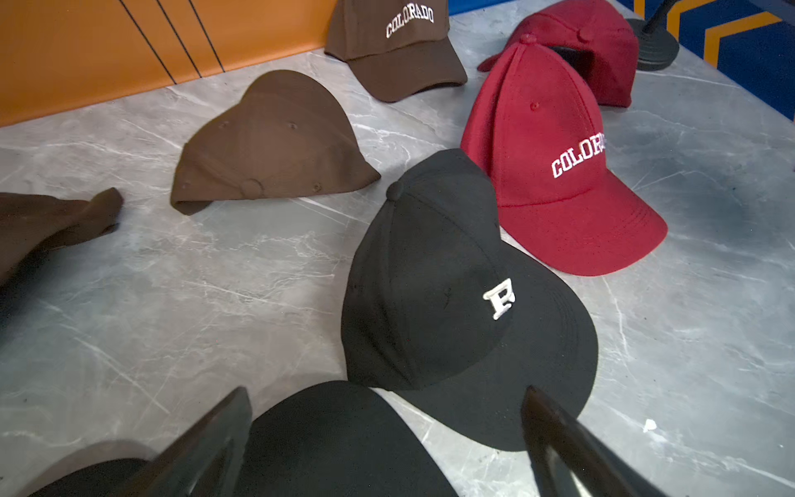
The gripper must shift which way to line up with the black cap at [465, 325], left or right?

Right.

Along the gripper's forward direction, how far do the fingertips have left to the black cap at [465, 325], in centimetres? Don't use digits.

Nine centimetres.

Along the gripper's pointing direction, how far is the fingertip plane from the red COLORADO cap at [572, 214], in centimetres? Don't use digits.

Twenty-one centimetres.

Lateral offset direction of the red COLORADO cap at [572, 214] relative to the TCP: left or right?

Right.

